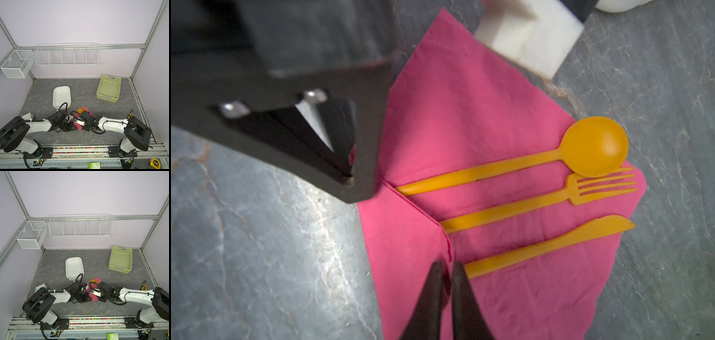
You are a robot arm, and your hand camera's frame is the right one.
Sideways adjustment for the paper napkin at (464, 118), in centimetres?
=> Right by 1.4 centimetres
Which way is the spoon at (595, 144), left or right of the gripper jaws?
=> Right
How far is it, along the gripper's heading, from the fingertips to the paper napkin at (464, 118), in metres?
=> 0.065 metres
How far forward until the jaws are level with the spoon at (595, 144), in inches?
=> 2.3 inches
